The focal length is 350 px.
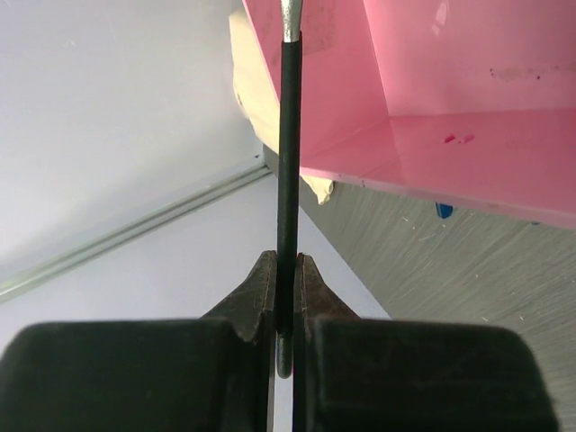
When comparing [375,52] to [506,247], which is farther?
[506,247]

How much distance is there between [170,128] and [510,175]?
0.64 m

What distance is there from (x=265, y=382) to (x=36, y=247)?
31.19 inches

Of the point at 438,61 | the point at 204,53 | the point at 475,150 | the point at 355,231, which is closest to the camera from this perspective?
the point at 475,150

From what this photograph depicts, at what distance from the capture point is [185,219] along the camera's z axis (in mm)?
823

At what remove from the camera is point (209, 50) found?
0.58m

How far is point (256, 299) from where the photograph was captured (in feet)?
0.30

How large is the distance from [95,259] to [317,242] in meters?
0.48

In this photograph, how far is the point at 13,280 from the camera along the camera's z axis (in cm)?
69.9

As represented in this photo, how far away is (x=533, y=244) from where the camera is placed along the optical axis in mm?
354

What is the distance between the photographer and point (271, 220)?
2.732 ft

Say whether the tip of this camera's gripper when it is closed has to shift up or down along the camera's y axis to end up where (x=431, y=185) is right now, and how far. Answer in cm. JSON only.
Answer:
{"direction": "up", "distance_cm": 2.7}

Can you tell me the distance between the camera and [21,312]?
688 mm

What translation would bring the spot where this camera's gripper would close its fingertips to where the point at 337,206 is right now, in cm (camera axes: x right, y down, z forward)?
(9.2, -3.7, 50.8)

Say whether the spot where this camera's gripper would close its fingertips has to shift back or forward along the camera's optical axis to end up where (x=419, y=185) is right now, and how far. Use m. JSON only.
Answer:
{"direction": "back", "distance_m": 0.030}

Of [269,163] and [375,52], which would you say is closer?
[375,52]

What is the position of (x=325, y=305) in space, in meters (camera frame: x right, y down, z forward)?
(0.009, 0.022, 0.088)

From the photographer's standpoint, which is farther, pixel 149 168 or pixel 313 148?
pixel 149 168

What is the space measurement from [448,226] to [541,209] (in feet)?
1.25

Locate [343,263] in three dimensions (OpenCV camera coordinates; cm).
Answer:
(11.9, 10.0, 76.8)

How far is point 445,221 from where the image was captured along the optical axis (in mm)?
443

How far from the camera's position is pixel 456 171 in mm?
119

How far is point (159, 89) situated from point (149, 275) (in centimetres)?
38.1

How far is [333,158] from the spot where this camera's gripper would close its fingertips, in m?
0.06

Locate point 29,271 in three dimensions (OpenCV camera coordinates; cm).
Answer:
(-52.8, 11.0, 71.0)

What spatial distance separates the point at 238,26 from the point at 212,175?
37.7 cm

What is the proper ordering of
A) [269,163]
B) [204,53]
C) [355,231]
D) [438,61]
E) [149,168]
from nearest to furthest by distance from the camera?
[438,61] < [204,53] < [355,231] < [149,168] < [269,163]
